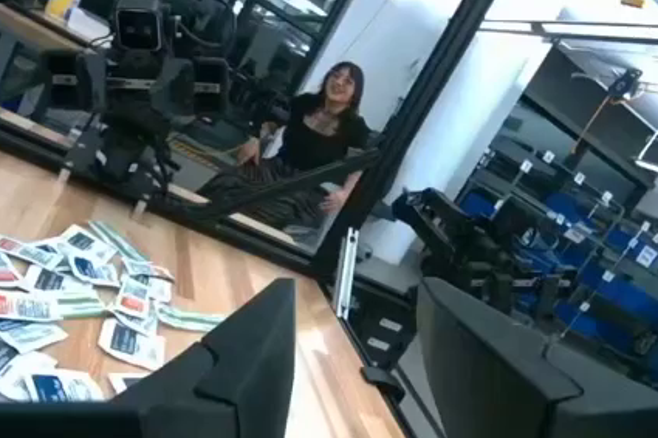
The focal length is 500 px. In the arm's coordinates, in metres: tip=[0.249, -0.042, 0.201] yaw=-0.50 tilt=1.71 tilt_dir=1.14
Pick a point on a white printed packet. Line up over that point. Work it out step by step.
White printed packet: at (20, 305)
Spot straight below the gripper: below the image
Error right in the image ≈ -0.171 m
Error up in the image ≈ 0.271 m
Image right, in the arm's axes = (cos(yaw), sin(yaw)) = (cos(-0.50), sin(-0.50)) = (0.878, -0.479)
Image up, in the arm's axes = (-sin(yaw), cos(yaw)) = (0.479, 0.878)
Move = error right × image right + error up × image up = -0.171 × (0.878, -0.479) + 0.271 × (0.479, 0.878) = (-0.020, 0.320) m
Target = tip + move = (0.249, -0.042) + (-0.020, 0.320) = (0.229, 0.278) m
Distance to move = √((-0.020)² + 0.320²) = 0.321 m
Lined up before the move (within 0.02 m)? 0.321 ≥ 0.02, so no
